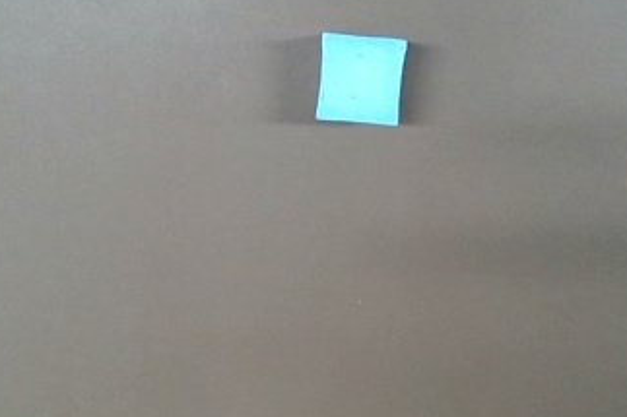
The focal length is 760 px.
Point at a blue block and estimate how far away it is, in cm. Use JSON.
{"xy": [363, 64], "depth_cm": 54.1}
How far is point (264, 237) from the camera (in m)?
0.617
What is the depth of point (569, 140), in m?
0.588
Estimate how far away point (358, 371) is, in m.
0.632
